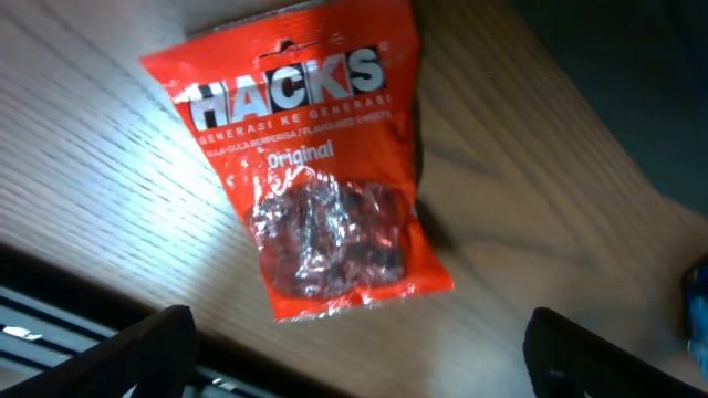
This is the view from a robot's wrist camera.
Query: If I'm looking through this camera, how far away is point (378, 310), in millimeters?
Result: approximately 248mm
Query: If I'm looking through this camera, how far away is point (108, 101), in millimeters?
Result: approximately 167mm
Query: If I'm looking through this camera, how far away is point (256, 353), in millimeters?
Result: approximately 255mm
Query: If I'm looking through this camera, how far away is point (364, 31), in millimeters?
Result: approximately 150mm
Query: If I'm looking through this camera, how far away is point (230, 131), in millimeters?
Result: approximately 156mm
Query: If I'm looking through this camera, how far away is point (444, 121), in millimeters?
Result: approximately 190mm
